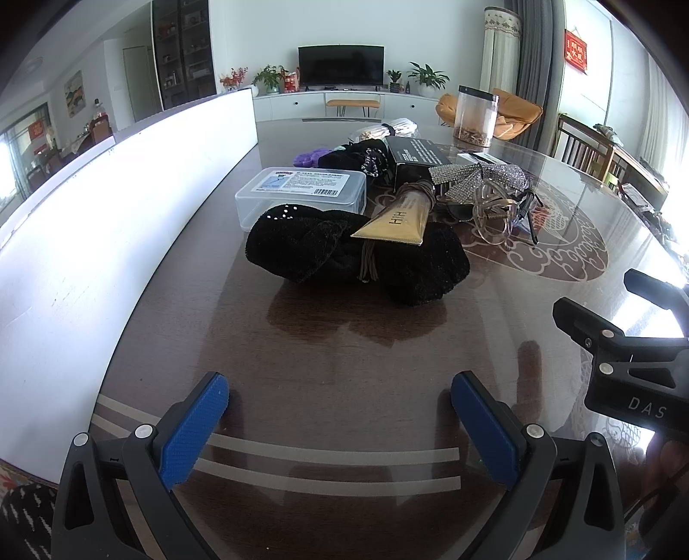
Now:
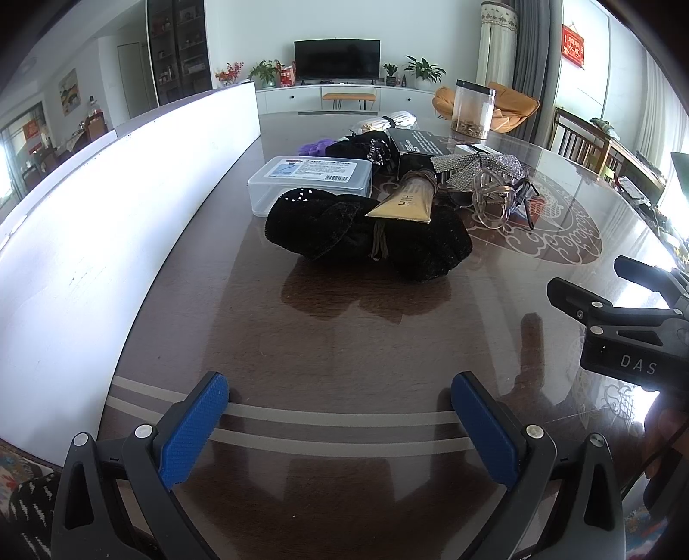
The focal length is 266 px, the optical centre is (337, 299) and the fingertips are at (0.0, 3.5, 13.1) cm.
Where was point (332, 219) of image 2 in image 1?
[314, 242]
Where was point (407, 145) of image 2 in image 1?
[404, 155]
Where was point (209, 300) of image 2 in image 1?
[192, 322]
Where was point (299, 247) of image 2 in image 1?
[281, 271]
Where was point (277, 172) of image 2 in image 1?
[265, 186]
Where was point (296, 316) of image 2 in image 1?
[278, 343]
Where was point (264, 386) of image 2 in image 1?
[241, 417]
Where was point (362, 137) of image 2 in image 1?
[358, 146]
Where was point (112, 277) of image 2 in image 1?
[95, 297]
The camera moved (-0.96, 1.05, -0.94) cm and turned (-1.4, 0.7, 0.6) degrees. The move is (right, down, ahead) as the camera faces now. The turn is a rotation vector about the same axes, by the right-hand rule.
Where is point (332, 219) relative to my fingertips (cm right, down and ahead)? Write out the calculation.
Match in image 1: (314, 242)
Lens distortion: small
With the camera's turn undone = (314, 242) rotated by (1.4, -0.7, -0.6) degrees = (310, 235)
Parallax in x = 310 - 332 = -22 px
Pixels from centre = 310 - 337 = -27 px
Depth = (focal length · move right - pixels from centre · move ahead) / parallax = (266 · (-0.96) - (-27) · (-0.94)) / (-22) = (-255.36 - 25.38) / (-22) = -280.74 / (-22) = 12.8 cm
Right of the camera = (x - centre x) · depth / focal length = (332 - 337) · 12.8 / 266 = -0.2 cm
Down from the camera = (y - centre y) · depth / focal length = (219 - 299) · 12.8 / 266 = -3.8 cm
Offset = (right, down, depth) - fingertips = (-0.2, -3.8, 12.8) - (0.0, 3.5, 13.1) = (-0.2, -7.3, -0.3) cm
Would closing now pinch that exact spot? no
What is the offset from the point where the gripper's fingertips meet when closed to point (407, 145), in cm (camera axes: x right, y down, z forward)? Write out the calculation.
Match in image 1: (404, 155)
Lens distortion: too large to triangulate
Depth ≈ 22.9 cm
Right of the camera ≈ 7.0 cm
Down from the camera ≈ -15.5 cm
Offset = (right, down, depth) - fingertips = (7.0, -15.5, 22.9) - (0.0, 3.5, 13.1) = (7.0, -19.0, 9.8) cm
Would closing now pinch that exact spot? no
